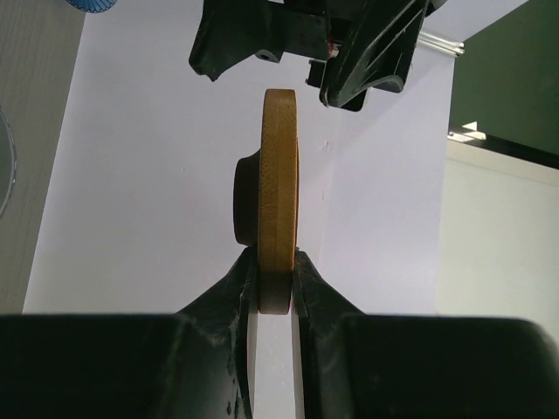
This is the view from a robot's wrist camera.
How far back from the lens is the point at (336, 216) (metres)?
0.854
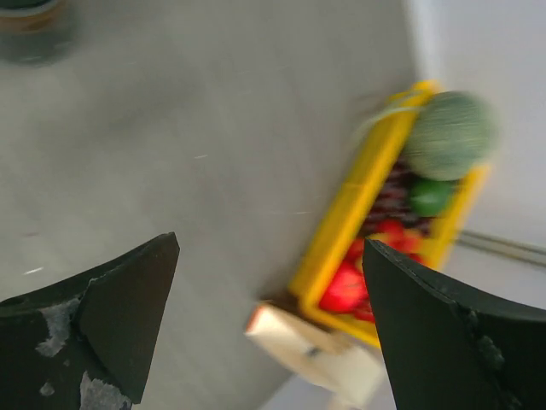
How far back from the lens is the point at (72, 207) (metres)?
0.313
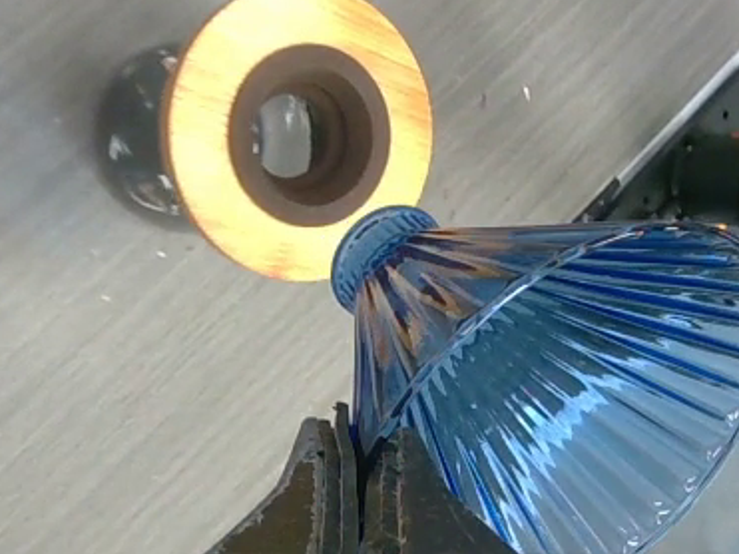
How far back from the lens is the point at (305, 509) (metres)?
0.094
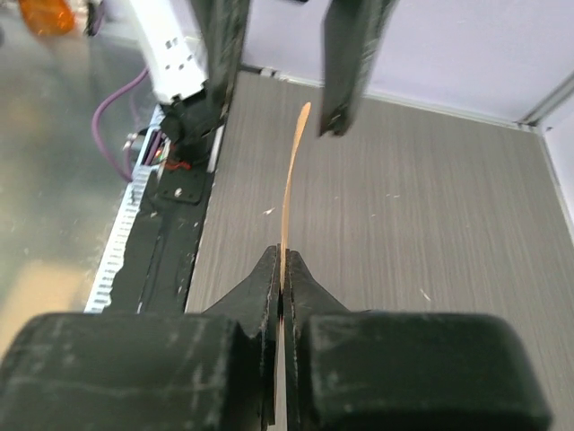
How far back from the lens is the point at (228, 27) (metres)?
0.115
